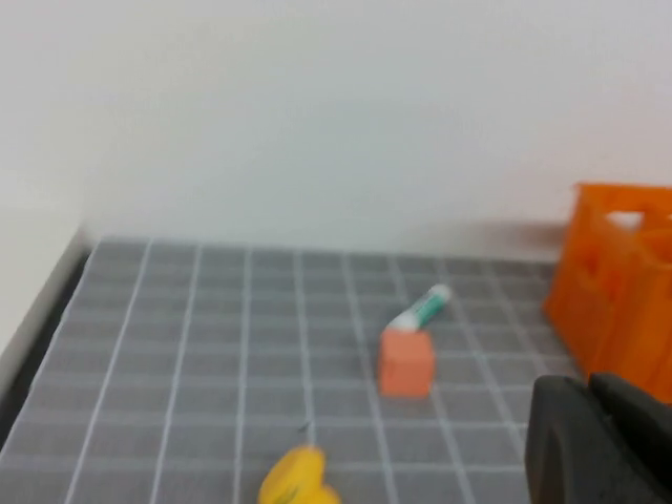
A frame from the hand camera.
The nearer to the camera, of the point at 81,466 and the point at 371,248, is the point at 81,466.
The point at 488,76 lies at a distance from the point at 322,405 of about 34 cm.
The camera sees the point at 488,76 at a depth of 59 cm.
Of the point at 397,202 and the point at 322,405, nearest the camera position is the point at 322,405.
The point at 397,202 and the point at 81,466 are 39 cm apart.
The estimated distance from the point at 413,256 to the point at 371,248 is 5 cm.
